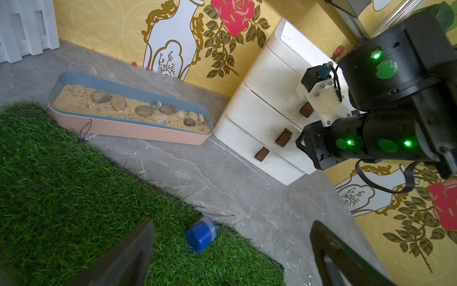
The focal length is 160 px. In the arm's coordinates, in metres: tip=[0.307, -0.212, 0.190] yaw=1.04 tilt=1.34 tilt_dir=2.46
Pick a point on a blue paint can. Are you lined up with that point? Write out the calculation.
Blue paint can: at (201, 234)
Spot straight below the gripper: (155, 277)
Offset right in the picture ~ 0.042 m
Offset up in the picture ~ 0.045 m
Picture right, in the arm's axes = (cos(yaw), sin(yaw)) = (cos(1.04), sin(1.04)) = (0.506, 0.862)
Picture up, in the arm's axes = (-sin(yaw), cos(yaw)) = (-0.862, 0.506)
Move = offset right * picture right + offset up * picture up = 0.042 * (0.506, 0.862) + 0.045 * (-0.862, 0.506) = (-0.018, 0.059) m
Goal = tip + move = (0.307, -0.212) + (-0.018, 0.059) = (0.289, -0.153) m
Distance to move = sqrt((-0.018)**2 + 0.059**2) = 0.062 m
Lined up (within 0.02 m)? 0.062 >= 0.02, so no
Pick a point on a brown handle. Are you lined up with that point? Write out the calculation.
Brown handle: at (284, 137)
Spot straight below the gripper: (155, 277)
Offset right in the picture ~ 0.183 m
Offset up in the picture ~ 0.239 m
Picture right, in the arm's axes = (cos(yaw), sin(yaw)) = (cos(1.04), sin(1.04)) = (0.506, 0.862)
Picture up, in the arm's axes = (-sin(yaw), cos(yaw)) = (-0.862, 0.506)
Move = offset right * picture right + offset up * picture up = 0.183 * (0.506, 0.862) + 0.239 * (-0.862, 0.506) = (-0.113, 0.279) m
Goal = tip + move = (0.307, -0.212) + (-0.113, 0.279) = (0.194, 0.067) m
Distance to move = sqrt((-0.113)**2 + 0.279**2) = 0.301 m
Lined up (within 0.02 m)? 0.301 >= 0.02, so no
